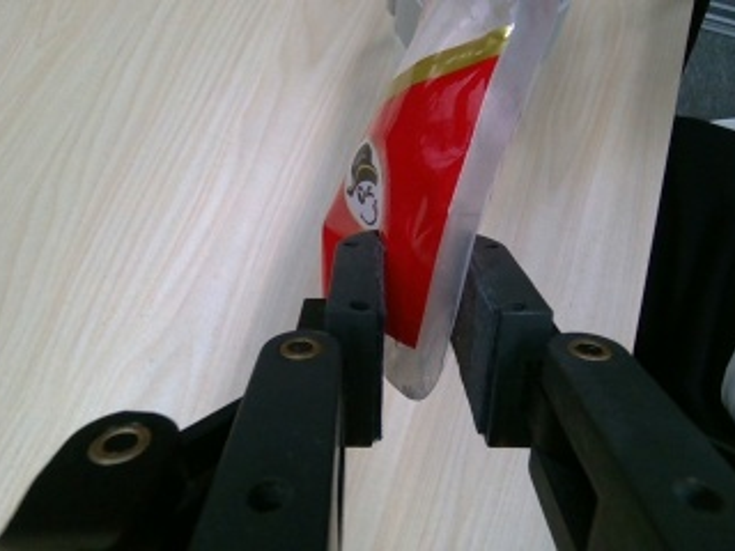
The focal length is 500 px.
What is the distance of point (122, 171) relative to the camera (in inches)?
12.53

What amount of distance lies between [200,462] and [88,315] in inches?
10.21

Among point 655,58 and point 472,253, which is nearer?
point 472,253

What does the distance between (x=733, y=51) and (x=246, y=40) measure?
4.035 feet

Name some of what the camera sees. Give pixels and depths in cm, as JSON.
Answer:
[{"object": "pouch", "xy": [419, 173], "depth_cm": 10.2}]

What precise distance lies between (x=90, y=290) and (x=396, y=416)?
19.0 centimetres

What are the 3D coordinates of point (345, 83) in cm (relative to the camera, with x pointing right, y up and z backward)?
(-1.4, 12.9, -33.6)

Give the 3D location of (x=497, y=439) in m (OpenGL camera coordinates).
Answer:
(0.024, -0.030, -0.089)

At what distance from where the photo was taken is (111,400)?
273mm

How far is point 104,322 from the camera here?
0.287m

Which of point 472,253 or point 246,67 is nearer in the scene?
point 472,253

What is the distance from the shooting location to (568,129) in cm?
32.1

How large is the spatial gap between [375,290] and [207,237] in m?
0.235

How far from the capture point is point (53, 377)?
0.278m

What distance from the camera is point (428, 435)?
263 mm

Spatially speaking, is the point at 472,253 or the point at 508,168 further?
the point at 508,168

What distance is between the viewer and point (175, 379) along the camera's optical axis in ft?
0.905

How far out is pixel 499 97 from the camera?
91mm
